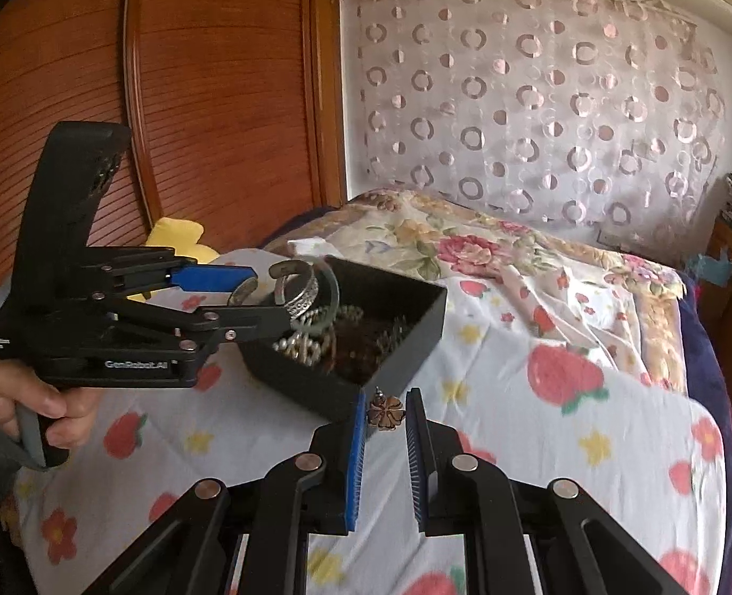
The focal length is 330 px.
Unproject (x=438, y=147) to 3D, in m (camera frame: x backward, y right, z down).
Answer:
(-1.867, 0.436, -0.945)

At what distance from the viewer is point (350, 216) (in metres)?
1.207

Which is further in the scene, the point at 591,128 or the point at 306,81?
the point at 591,128

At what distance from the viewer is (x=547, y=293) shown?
2.592 ft

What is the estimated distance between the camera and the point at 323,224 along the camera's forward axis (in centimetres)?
114.7

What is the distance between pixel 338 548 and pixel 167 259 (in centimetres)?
20.7

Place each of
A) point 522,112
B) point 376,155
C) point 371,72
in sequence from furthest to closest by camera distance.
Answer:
1. point 376,155
2. point 371,72
3. point 522,112

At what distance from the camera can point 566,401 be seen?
223mm

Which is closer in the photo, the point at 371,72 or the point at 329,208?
the point at 329,208

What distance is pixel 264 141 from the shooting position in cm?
102.1

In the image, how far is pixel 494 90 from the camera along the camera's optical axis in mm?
1487

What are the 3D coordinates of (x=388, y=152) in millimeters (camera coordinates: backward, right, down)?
(-2059, 141, -982)

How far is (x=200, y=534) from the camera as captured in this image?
48mm

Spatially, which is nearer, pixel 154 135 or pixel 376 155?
pixel 154 135

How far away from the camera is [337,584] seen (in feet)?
0.431

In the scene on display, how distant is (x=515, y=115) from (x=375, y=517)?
1963 millimetres

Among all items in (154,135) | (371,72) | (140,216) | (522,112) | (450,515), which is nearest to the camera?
(450,515)

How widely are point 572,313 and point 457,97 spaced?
5.023ft

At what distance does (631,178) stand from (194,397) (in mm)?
2054

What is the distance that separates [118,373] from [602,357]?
0.683m

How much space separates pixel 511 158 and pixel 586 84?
671mm

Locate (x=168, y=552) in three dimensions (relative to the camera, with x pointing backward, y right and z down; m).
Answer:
(-0.043, -0.043, 0.052)

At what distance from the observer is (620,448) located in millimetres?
176
